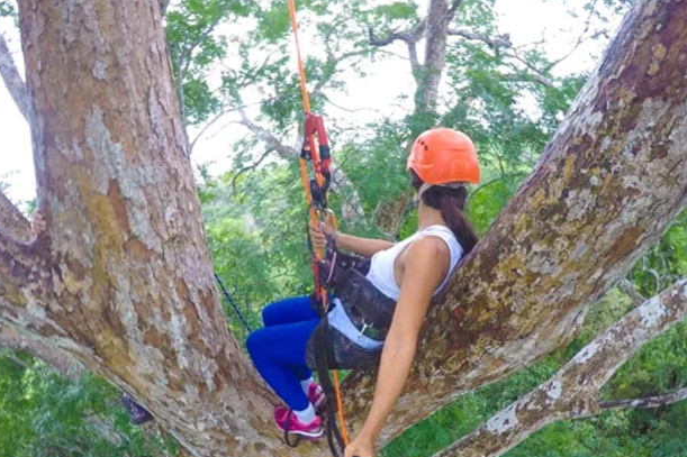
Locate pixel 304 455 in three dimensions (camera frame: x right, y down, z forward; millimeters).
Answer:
(-157, 909, 3257)

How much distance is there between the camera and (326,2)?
834 centimetres

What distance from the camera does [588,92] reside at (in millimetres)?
2268

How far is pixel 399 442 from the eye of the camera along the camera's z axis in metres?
5.55

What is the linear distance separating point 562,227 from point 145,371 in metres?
1.43

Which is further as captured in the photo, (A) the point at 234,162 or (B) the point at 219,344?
(A) the point at 234,162

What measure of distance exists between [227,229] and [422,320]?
5903 millimetres

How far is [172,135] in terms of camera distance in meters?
2.56

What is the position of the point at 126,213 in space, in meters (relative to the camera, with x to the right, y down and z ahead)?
(-0.66, -0.04, 2.49)

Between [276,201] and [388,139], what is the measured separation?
1.77m

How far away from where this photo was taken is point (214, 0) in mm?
6326

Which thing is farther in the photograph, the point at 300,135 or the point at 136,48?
the point at 300,135

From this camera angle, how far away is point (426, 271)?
7.79 ft

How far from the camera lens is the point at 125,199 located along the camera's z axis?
97.6 inches

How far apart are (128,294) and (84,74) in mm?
685

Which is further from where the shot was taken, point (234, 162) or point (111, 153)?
point (234, 162)

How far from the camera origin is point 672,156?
2.15 m

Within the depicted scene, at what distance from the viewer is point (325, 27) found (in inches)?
328

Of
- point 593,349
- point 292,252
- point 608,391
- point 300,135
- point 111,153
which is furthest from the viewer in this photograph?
point 608,391

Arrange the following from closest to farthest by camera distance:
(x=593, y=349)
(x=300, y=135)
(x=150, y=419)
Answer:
(x=150, y=419), (x=593, y=349), (x=300, y=135)

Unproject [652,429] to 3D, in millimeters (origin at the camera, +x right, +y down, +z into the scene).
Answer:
(4530, 2949, 11912)

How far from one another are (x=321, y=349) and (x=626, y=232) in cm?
105

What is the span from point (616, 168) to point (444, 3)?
200 inches
